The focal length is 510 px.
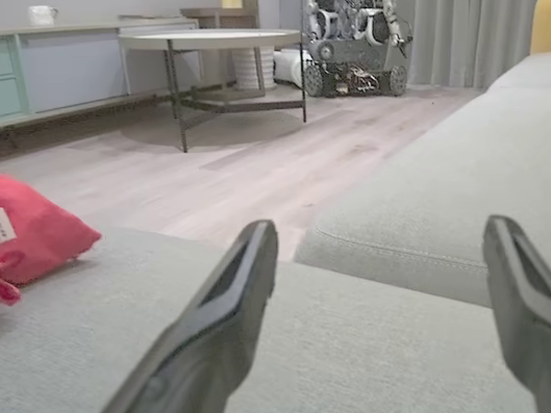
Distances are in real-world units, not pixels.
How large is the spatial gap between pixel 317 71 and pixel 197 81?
2.527ft

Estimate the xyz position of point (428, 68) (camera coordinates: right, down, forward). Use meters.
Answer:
(1.116, -1.022, 3.622)

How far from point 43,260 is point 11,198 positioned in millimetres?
57

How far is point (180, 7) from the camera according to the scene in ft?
10.745

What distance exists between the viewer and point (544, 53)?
7.873 ft

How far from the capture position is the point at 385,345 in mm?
335

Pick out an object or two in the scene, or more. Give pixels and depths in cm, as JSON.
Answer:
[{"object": "round table", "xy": [216, 42], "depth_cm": 207.9}]

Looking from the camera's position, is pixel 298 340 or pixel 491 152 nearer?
pixel 298 340

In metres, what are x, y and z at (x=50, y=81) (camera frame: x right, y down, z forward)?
(-0.931, -0.528, 2.343)

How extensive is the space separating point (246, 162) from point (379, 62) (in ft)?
5.543

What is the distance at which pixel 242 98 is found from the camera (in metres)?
3.278

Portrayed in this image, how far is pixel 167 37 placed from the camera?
2108 mm

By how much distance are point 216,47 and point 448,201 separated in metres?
1.654

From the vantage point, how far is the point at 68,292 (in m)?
0.451

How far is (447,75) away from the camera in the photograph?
3.562 metres

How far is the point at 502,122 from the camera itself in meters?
0.948

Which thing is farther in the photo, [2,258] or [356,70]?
[356,70]

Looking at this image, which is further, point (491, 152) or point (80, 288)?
point (491, 152)
